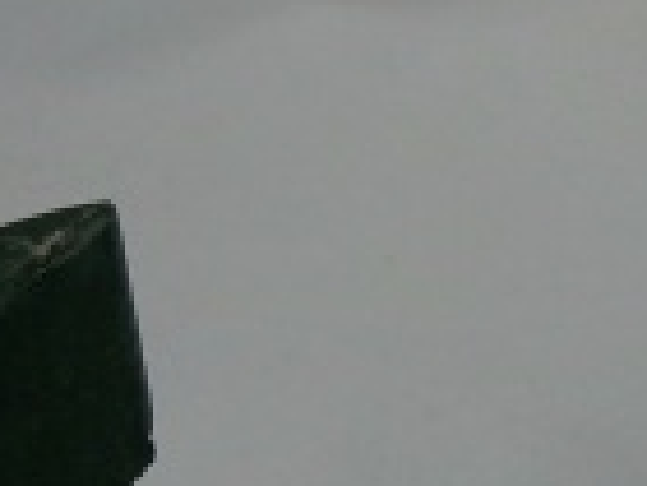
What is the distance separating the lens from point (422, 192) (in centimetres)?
24.3

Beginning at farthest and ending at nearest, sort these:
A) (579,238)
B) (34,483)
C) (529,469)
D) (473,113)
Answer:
(473,113)
(579,238)
(529,469)
(34,483)

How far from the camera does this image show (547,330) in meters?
0.198

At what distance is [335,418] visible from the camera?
0.620 ft

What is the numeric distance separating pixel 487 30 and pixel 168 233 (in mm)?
122

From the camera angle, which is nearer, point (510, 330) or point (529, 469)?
point (529, 469)

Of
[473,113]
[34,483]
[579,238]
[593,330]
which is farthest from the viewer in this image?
[473,113]

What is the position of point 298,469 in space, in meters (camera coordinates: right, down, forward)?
(-0.004, 0.040, 0.181)

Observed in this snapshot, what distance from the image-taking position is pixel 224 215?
9.74 inches

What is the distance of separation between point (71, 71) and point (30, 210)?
71mm

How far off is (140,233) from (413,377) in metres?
0.083

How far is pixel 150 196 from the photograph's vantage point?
0.259 meters

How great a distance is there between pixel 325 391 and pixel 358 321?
0.020 m

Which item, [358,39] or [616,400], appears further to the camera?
[358,39]

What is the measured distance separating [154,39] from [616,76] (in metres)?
0.143

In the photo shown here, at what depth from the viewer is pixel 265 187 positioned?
0.254 meters

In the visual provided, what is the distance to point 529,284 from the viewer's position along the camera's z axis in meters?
0.210

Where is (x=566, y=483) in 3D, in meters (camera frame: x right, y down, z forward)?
(0.041, 0.041, 0.166)

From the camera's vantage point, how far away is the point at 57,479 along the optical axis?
8.2 cm

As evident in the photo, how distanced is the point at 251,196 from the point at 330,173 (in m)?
0.020

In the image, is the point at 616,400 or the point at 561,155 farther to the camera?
the point at 561,155

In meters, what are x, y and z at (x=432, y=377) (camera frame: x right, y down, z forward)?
(0.021, 0.026, 0.193)

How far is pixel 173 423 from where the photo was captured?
19.6 cm
